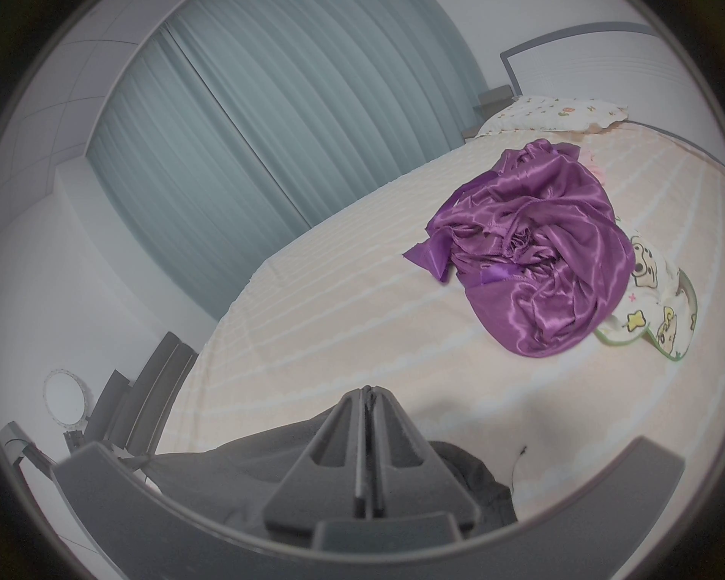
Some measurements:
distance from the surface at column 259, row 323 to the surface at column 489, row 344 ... 53.5 cm
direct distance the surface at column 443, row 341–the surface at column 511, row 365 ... 7.4 cm
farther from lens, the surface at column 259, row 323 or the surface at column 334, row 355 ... the surface at column 259, row 323
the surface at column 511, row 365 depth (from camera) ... 14.4 cm
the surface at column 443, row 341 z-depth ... 20.1 cm
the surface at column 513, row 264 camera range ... 17.1 cm
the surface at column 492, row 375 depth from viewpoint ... 14.9 cm
